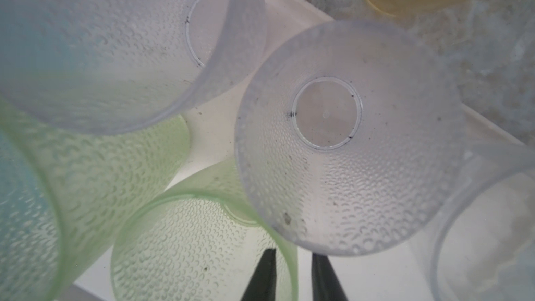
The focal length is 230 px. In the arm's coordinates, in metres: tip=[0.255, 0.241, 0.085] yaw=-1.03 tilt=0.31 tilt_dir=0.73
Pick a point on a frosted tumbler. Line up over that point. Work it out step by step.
Frosted tumbler: at (351, 121)
Where the gripper would land: (291, 262)
Error right in the image ≈ 0.035 m
Error up in the image ≈ 0.045 m
Image right, in the arm's axes = (cos(yaw), sin(yaw)) = (cos(-1.03), sin(-1.03)) = (0.515, -0.857)
Image up, in the arm's axes = (-sin(yaw), cos(yaw)) = (0.857, 0.515)
Move = error right × image right + error up × image up = 0.035 × (0.515, -0.857) + 0.045 × (0.857, 0.515) = (0.057, -0.007) m
Target = tip + move = (0.255, 0.241) + (0.057, -0.007) = (0.312, 0.234) m
Length of the move = √(0.057² + (-0.007)²) = 0.057 m
Lined up before the move (within 0.02 m)? 0.057 ≥ 0.02, so no
